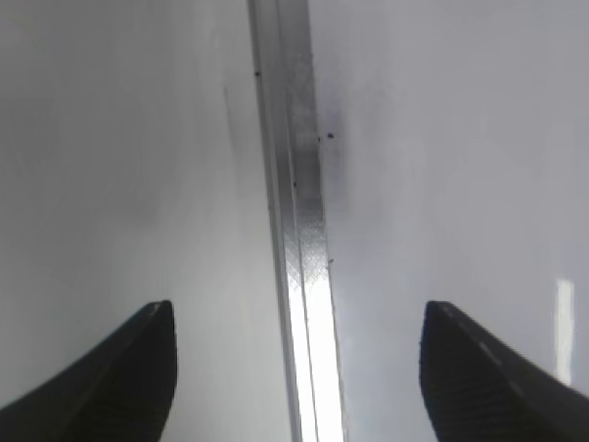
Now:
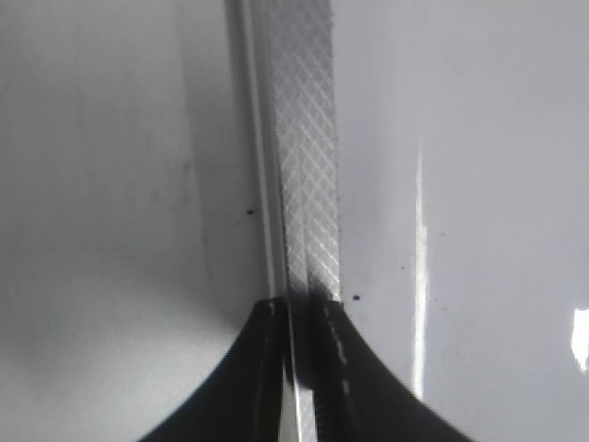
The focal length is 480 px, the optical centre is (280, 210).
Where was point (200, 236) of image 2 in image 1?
[217, 79]
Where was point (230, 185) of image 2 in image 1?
[238, 44]
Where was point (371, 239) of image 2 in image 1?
[340, 90]
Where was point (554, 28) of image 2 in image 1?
out of view
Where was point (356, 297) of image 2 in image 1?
[330, 137]
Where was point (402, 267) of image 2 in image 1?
[367, 116]
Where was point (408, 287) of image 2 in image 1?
[372, 133]
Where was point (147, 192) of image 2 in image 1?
[184, 45]
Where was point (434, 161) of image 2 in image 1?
[390, 33]
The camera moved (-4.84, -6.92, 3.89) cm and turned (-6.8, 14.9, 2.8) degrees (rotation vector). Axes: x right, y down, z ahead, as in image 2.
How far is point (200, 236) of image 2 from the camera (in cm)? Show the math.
Match in image 1: (217, 79)
Lens distortion: small
With the camera's turn undone = (217, 79) rotated by (6.8, -14.9, -2.8) degrees = (68, 9)
Shift in y = 9 - 236 = -227 px
Pixels from centre = 9 - 210 = -201 px
Depth = (focal length * move down - pixels from centre * move ahead) / shift = (480 * (-6.92) - (-201) * 3.89) / (-227) = (-3321.6 - (-781.89)) / (-227) = -2539.71 / (-227) = 11.2 cm
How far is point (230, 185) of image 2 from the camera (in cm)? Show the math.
Match in image 1: (238, 44)
Lens distortion: small
With the camera's turn undone = (238, 44) rotated by (6.8, -14.9, -2.8) degrees = (89, -30)
Shift in y = -30 - 185 = -215 px
Pixels from centre = -30 - 210 = -240 px
Depth = (focal length * move down - pixels from centre * move ahead) / shift = (480 * (-6.92) - (-240) * 3.89) / (-215) = (-3321.6 - (-933.6)) / (-215) = -2388 / (-215) = 11.1 cm
